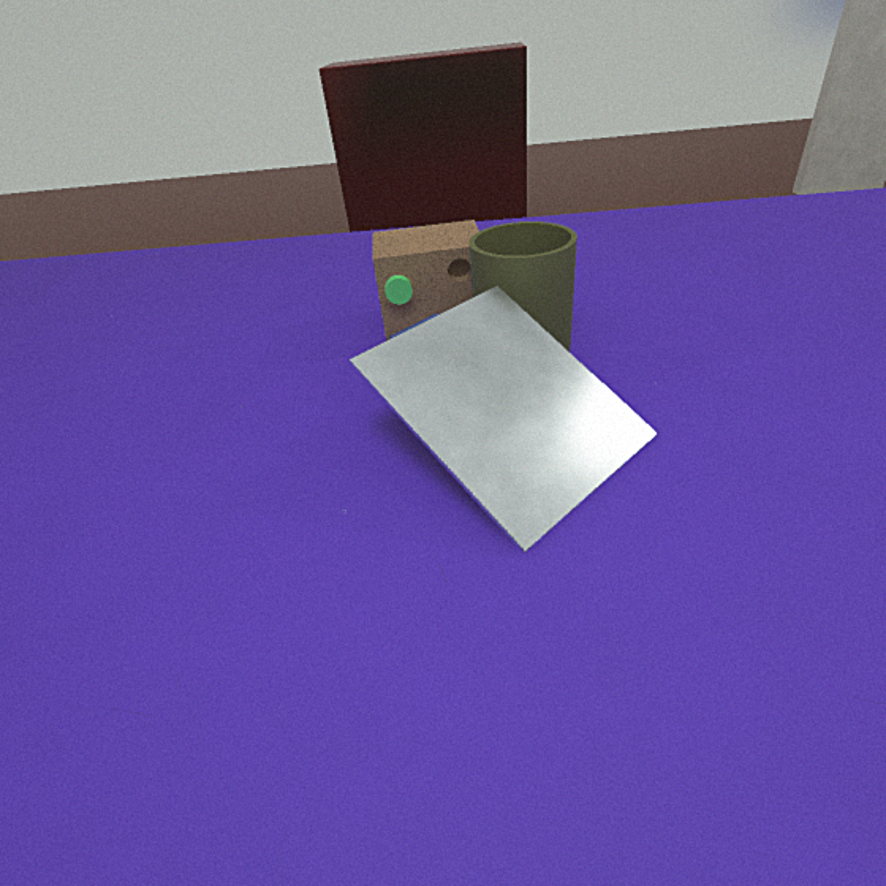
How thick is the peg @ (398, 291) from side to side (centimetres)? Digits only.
2.5
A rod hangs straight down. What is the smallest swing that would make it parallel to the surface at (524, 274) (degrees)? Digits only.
0
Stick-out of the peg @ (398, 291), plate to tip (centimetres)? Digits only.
0.9
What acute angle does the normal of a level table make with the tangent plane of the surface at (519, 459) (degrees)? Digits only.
63
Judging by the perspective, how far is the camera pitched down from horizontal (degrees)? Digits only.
38
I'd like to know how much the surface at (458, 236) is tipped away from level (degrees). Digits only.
0
